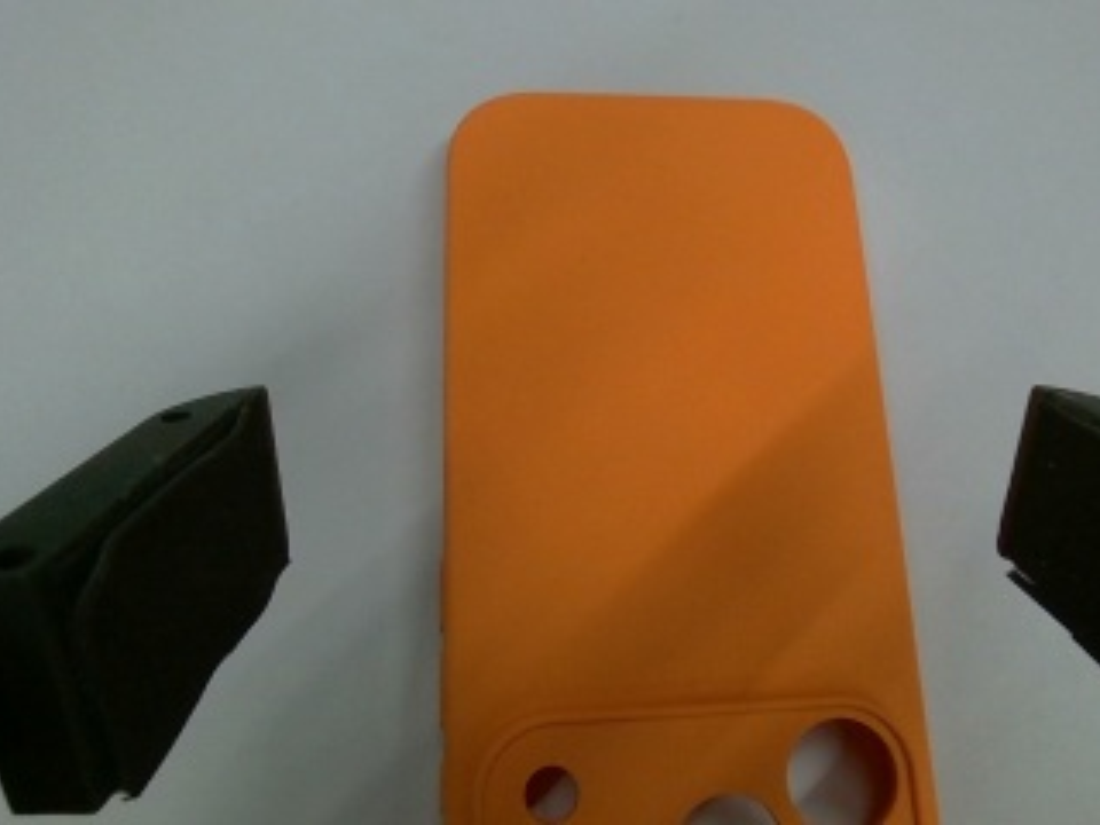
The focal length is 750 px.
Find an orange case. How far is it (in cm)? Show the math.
Location: (678, 623)
Edges: (448, 460), (888, 460)
Span in the image = 888 - 448 = 440 px
Physical span ~ 7.3 cm
Distance = focal length * physical span / span in the image = 750 * 7.3 / 440 = 12.4 cm
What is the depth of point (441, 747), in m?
0.110
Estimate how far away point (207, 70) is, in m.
0.144
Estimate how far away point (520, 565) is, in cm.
11.6
